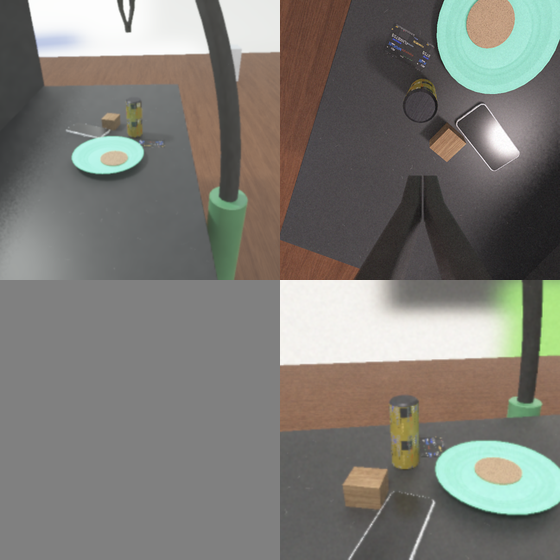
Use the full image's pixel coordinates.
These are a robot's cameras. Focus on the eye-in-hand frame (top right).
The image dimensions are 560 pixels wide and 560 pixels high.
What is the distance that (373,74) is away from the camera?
0.443 meters

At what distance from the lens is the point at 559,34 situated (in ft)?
1.267

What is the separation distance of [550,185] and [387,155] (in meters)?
0.395

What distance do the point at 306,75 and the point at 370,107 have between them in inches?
37.21

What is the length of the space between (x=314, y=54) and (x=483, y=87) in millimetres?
1065

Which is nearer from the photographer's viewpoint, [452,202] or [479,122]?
[479,122]

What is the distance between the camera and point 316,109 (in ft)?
4.179

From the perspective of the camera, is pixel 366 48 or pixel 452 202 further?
pixel 452 202

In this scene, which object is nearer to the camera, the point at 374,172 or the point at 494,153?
the point at 494,153

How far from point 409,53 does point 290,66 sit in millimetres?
1053

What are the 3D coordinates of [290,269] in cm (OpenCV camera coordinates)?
(-106.5, 106.1, 179.6)

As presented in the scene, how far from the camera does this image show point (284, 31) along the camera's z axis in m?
1.125

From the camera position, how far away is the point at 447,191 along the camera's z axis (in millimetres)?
541

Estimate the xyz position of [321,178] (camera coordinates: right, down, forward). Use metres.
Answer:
(-0.243, 0.095, 0.541)

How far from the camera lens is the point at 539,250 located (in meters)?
0.603

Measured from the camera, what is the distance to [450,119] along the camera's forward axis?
18.57 inches

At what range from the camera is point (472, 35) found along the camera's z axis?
40.2cm
